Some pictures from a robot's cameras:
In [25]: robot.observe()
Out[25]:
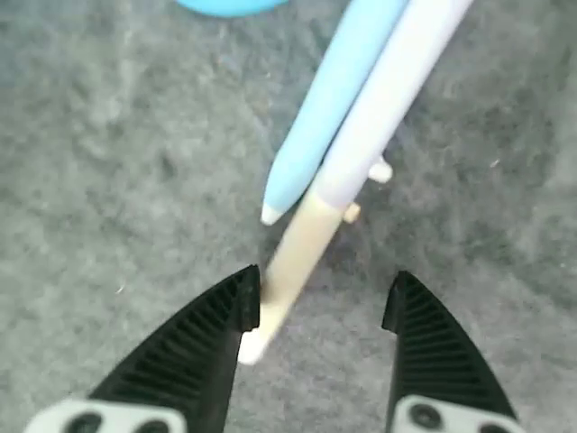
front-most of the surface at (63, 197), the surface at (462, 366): the surface at (462, 366)
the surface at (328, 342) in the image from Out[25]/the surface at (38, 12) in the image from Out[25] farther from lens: the surface at (328, 342) in the image from Out[25]
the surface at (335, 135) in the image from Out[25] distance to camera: 10.2 cm
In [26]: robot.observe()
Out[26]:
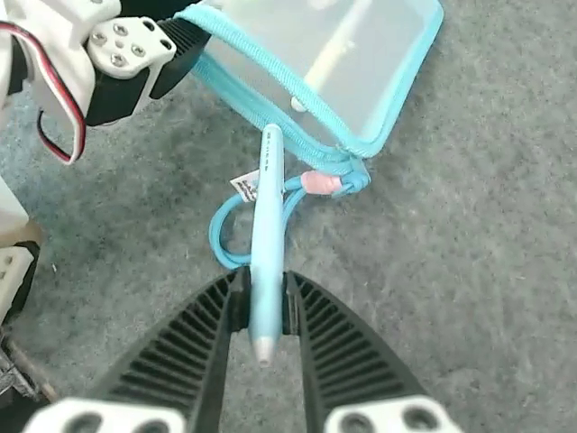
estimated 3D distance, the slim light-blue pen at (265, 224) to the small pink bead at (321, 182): 10.5 cm
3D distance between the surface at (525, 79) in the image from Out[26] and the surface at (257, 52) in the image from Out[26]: 26.0 cm
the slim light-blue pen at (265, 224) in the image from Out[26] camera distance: 14.7 cm
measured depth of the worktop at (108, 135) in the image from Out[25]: 10.8 cm
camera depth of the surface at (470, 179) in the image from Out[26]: 32.2 cm
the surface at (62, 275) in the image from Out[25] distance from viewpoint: 12.8 cm
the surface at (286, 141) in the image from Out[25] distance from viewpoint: 10.4 cm
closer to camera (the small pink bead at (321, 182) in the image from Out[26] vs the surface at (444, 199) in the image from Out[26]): the small pink bead at (321, 182) in the image from Out[26]
